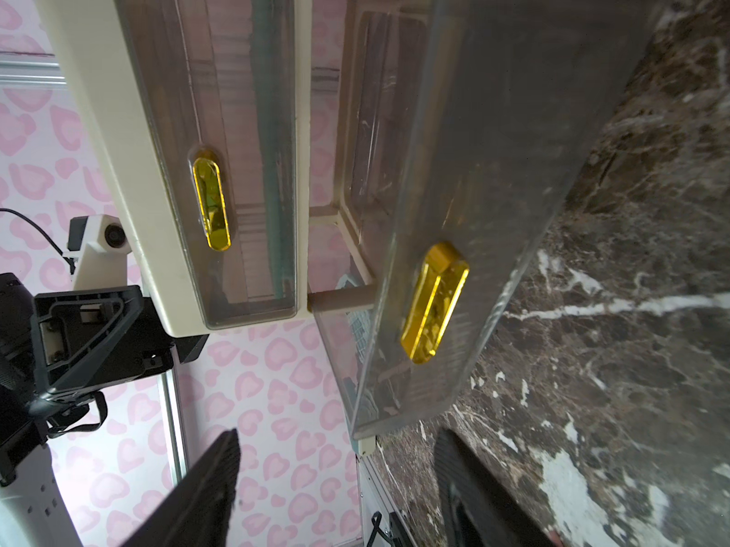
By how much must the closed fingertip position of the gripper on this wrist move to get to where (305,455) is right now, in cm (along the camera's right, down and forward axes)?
(-13.6, 35.3, 62.2)

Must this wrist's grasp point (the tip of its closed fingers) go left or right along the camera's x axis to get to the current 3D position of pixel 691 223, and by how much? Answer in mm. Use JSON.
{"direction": "right", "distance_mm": 153}

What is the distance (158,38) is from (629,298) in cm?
25.1

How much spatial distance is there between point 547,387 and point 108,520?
85.7cm

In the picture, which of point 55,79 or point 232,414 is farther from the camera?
point 232,414

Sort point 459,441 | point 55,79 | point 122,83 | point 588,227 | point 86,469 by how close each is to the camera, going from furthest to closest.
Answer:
point 86,469 → point 55,79 → point 588,227 → point 122,83 → point 459,441

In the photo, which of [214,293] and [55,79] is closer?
[214,293]

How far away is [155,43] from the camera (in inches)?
4.49

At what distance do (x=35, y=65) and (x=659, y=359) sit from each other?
81.8 cm

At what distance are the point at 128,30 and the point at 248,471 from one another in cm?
78.4

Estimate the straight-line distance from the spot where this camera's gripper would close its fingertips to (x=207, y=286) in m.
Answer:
0.14

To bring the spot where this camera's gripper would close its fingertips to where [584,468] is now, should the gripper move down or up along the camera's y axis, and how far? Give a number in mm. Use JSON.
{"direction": "down", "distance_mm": 66}

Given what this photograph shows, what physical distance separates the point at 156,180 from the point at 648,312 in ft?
0.83

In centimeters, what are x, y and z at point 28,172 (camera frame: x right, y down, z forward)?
(-59.2, -16.7, 47.9)

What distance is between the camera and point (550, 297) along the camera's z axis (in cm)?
22.0

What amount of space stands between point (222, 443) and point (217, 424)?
2.243ft

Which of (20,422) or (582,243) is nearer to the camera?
(582,243)

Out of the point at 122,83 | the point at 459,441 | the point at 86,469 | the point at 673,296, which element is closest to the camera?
the point at 459,441

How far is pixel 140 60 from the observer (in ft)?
0.38

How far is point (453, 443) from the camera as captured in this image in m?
0.09

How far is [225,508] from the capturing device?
81mm

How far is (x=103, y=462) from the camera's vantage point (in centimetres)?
56.9

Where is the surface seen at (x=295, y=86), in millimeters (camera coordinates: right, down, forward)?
(-33, -81, 141)

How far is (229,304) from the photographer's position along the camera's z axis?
204 mm

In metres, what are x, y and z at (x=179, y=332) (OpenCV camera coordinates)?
(-0.131, 0.039, 0.203)

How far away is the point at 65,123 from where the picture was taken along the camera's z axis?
48.8cm

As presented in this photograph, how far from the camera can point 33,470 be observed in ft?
0.84
